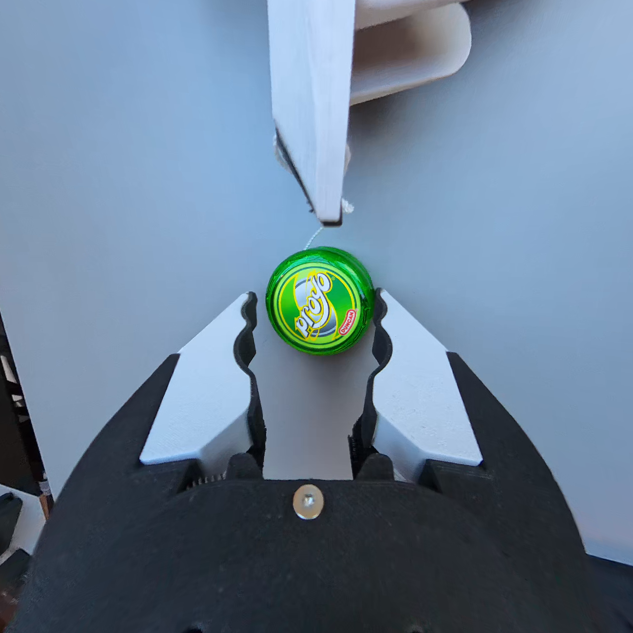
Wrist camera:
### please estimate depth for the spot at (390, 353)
roughly 0.091 metres

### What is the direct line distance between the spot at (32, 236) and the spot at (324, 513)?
roughly 0.266 metres

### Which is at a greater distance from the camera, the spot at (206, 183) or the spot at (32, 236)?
the spot at (32, 236)

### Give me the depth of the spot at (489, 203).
roughly 0.130 metres

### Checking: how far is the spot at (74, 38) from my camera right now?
roughly 0.146 metres

